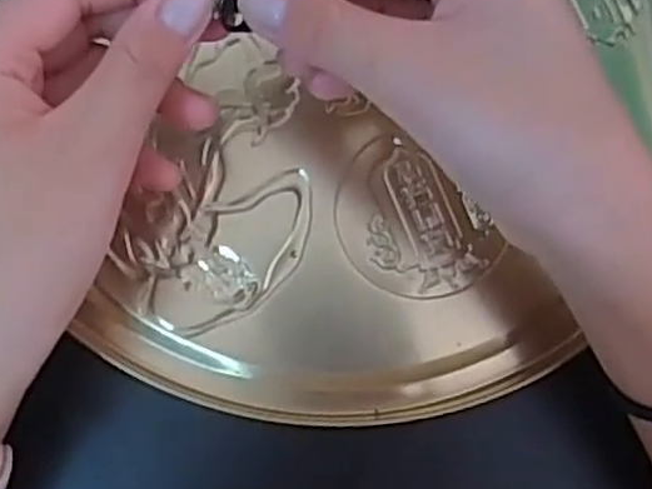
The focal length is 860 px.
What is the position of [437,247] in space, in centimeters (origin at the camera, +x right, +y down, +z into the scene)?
(4.1, 0.1, 31.4)

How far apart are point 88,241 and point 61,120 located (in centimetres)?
3.3

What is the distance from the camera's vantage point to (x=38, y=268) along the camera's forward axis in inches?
8.65

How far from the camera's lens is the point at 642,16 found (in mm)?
379

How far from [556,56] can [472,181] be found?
0.039 m

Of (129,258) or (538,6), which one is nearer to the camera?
(538,6)

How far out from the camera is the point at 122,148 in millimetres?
233

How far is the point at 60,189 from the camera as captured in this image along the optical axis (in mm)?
222

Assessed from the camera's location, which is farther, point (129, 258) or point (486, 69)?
point (129, 258)

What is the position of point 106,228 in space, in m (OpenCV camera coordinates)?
(-0.060, -0.005, 0.234)

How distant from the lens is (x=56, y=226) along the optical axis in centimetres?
22.2

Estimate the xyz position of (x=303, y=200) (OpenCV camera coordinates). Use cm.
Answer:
(-0.8, -1.6, 31.3)

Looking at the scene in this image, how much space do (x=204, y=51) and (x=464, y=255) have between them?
122mm

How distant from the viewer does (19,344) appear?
223 mm

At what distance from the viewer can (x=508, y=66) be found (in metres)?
0.216

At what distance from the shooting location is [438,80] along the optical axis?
0.221 metres

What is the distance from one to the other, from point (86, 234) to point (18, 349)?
0.115 ft

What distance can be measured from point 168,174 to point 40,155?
0.163ft

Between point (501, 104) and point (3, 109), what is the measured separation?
0.418ft

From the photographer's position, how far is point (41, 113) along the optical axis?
22.4cm
